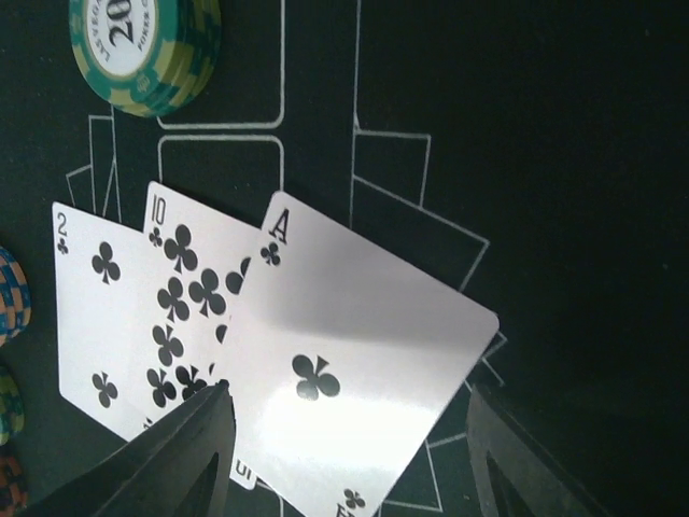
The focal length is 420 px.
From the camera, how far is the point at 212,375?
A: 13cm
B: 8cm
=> A
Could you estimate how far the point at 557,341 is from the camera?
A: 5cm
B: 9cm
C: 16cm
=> B
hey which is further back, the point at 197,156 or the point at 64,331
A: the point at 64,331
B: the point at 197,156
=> A
